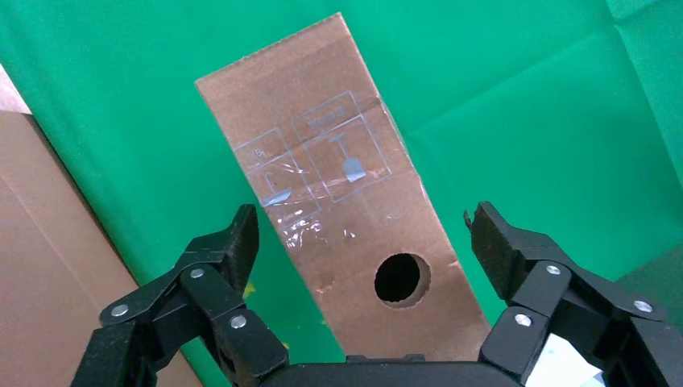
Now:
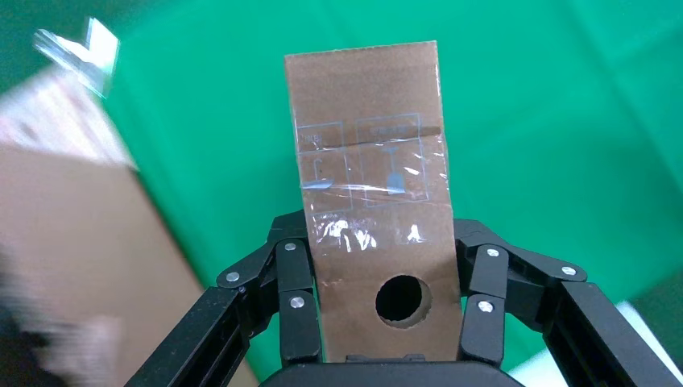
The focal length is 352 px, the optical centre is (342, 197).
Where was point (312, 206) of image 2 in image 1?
moved
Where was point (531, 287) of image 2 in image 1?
on the gripper
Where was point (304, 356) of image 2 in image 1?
on the gripper
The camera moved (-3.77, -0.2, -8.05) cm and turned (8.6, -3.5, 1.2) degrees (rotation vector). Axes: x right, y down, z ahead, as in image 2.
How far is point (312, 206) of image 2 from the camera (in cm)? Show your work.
Same point in image 1: it moved, so can't triangulate
Depth by eye ~ 12.2 cm
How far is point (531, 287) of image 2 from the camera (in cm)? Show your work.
Same point in image 1: it moves with the camera, so can't triangulate
Depth by eye ~ 10.9 cm
